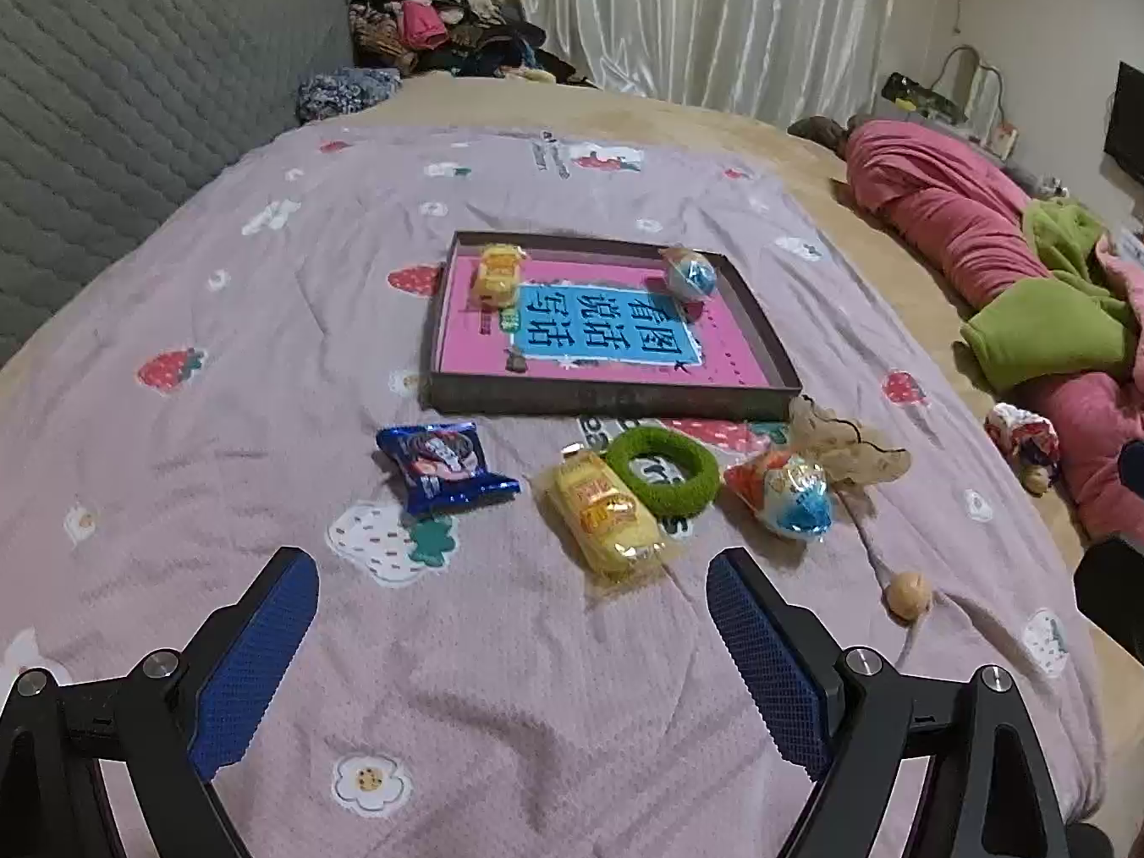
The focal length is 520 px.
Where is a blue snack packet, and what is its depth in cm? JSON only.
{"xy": [442, 464], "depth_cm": 31.7}
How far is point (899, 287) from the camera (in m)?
0.643
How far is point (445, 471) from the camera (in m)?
0.313
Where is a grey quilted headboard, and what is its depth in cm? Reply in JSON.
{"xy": [203, 28], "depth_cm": 64.6}
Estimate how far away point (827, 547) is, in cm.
30.2
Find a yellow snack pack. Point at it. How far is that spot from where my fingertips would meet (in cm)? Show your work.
Where the fingertips would meet: pixel (516, 544), depth ≈ 13.1 cm
Yellow snack pack: pixel (621, 540), depth ≈ 28.2 cm
Forward = object depth - fingertip depth = 28.2 - 13.1 = 15.1 cm
Right of the fingertips ≈ 5.8 cm
Down from the fingertips ≈ 3.9 cm
Straight-line distance = √(forward² + right² + down²) = √(15.1² + 5.8² + 3.9²) = 16.6 cm
